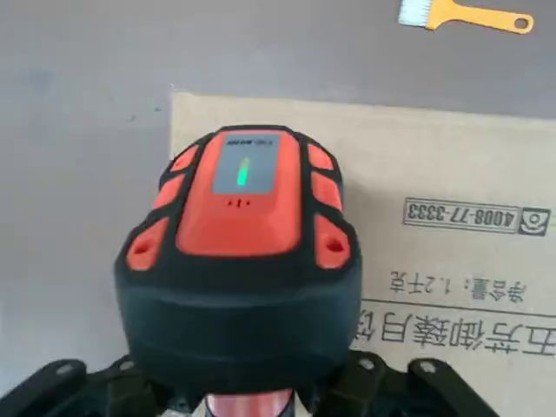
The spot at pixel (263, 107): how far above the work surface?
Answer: 0.236 metres
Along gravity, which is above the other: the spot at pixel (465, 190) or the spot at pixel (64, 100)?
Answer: the spot at pixel (465, 190)
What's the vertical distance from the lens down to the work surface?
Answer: 0.416 metres
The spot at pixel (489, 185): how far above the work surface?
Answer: 0.238 metres
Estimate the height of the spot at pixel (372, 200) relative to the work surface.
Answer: 0.237 metres
